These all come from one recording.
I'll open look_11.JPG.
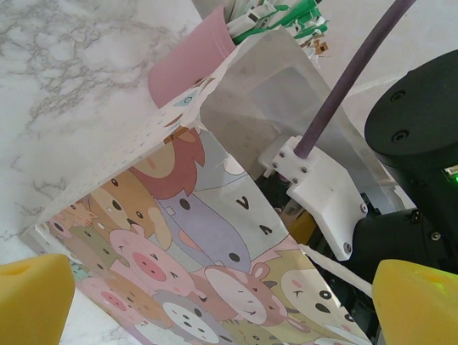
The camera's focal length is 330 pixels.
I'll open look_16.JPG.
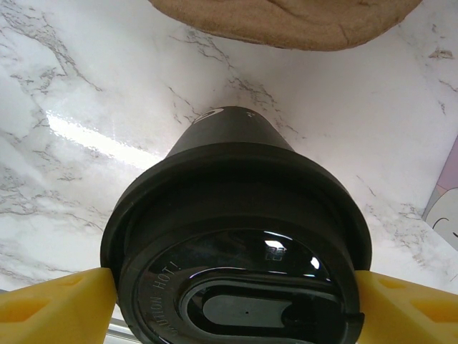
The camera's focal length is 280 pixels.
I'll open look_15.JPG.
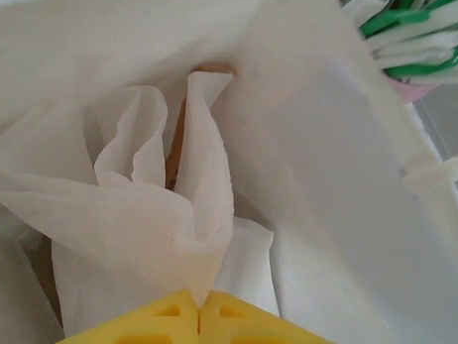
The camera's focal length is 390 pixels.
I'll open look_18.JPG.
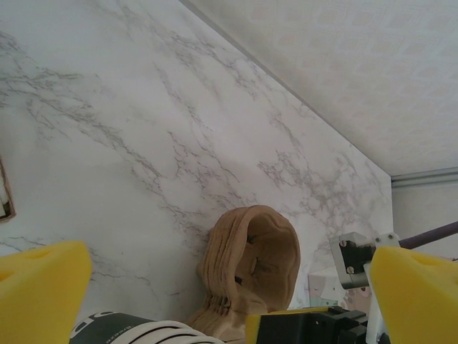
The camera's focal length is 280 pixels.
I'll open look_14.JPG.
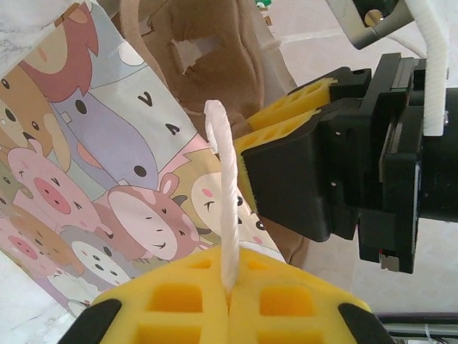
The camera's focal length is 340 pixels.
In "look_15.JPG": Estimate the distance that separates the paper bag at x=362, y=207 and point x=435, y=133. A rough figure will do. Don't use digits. four hundred eighty-four millimetres
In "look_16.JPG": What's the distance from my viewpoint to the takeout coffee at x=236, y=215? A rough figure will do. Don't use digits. sixty-seven millimetres
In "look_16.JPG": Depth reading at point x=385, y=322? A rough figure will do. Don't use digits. seventy-one millimetres
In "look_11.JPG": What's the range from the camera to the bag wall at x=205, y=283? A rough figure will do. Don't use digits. one hundred ninety-eight millimetres
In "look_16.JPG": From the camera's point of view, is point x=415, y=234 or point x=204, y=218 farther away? point x=415, y=234
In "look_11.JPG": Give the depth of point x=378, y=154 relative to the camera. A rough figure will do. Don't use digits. one hundred twenty-nine millimetres
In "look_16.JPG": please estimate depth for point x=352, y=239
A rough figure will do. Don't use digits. eighty-nine millimetres
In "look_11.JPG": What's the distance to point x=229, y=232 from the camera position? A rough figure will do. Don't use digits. one hundred fifty-eight millimetres
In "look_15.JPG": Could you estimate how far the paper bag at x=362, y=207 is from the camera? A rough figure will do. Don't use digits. one hundred twenty-two millimetres
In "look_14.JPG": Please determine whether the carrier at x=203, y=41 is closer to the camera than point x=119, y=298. no
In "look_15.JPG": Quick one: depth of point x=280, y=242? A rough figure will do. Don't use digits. one hundred seventy-two millimetres
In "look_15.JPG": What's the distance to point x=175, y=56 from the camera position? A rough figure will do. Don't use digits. one hundred sixteen millimetres
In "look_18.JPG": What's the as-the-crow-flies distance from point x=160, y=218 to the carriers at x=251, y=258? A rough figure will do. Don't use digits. one hundred sixteen millimetres
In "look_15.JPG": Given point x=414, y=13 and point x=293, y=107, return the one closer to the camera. point x=293, y=107
